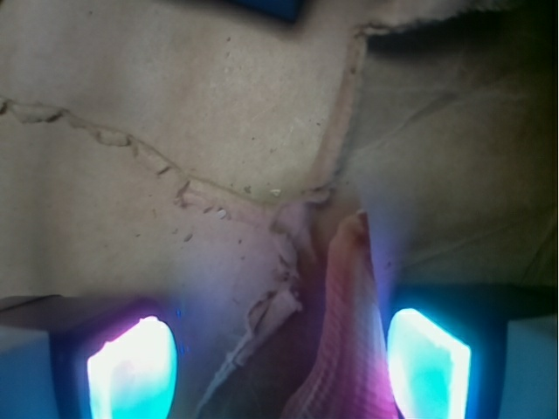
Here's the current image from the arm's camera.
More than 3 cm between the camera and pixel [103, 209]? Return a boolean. true
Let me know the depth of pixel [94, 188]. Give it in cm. About 7.2 cm from the camera.
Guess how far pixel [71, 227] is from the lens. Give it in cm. Estimated at 7.3 cm.
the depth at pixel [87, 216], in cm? Roughly 7.3 cm from the viewpoint.
